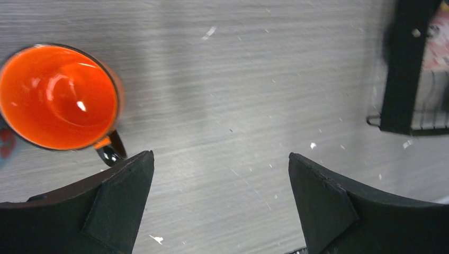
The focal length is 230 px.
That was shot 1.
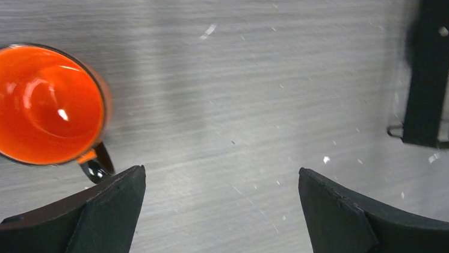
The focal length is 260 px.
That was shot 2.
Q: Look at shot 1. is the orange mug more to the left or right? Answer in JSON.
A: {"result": "left"}
